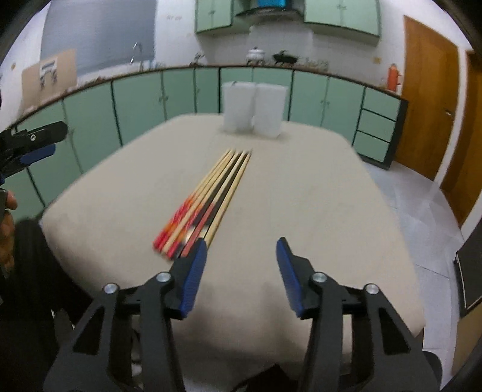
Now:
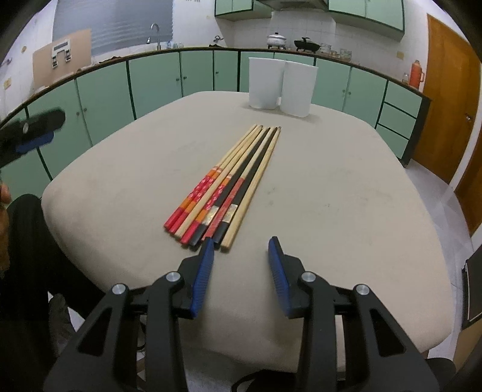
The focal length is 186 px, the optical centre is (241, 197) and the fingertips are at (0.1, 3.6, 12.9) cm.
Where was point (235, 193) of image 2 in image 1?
[207, 216]
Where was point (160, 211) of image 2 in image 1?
[148, 232]
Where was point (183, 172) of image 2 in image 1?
[165, 199]
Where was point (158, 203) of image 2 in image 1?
[146, 226]
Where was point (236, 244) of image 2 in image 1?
[209, 256]
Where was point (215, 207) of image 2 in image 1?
[192, 227]
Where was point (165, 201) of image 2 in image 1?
[152, 224]
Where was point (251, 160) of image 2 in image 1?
[221, 187]
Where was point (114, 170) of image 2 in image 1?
[106, 199]
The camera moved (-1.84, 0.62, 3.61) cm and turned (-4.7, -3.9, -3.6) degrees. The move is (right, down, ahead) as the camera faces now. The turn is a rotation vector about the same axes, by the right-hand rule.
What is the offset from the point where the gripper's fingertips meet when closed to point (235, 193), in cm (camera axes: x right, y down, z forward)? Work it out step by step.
In image 1: (207, 216)
Lens distortion: small
With the camera's turn undone = (207, 216) rotated by (4.7, 3.9, 3.6) degrees = (219, 199)
Disparity in x = 219 - 235 = -16 px
Pixels from centre = 219 - 241 = -22 px
Depth = (focal length * move right - pixels from centre * move ahead) / disparity = (186 * (-1.84) - (-22) * 3.61) / (-16) = (-342.24 - (-79.42)) / (-16) = -262.82 / (-16) = 16.4 cm
Right of the camera = (x - centre x) * depth / focal length = (235 - 241) * 16.4 / 186 = -0.5 cm
Down from the camera = (y - centre y) * depth / focal length = (193 - 197) * 16.4 / 186 = -0.4 cm
Offset = (right, down, depth) - fingertips = (-0.5, -0.4, 16.4) - (0.1, 3.6, 12.9) = (-0.6, -4.0, 3.5) cm
Between the fingers? no
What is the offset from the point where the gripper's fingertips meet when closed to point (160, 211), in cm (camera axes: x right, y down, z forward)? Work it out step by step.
In image 1: (148, 232)
Lens distortion: too large to triangulate
Depth by eye ≈ 15.4 cm
Right of the camera ≈ -7.2 cm
Down from the camera ≈ 1.2 cm
Offset = (right, down, depth) - fingertips = (-7.2, 1.2, 15.4) - (0.1, 3.6, 12.9) = (-7.3, -2.4, 2.5) cm
Between the fingers? no
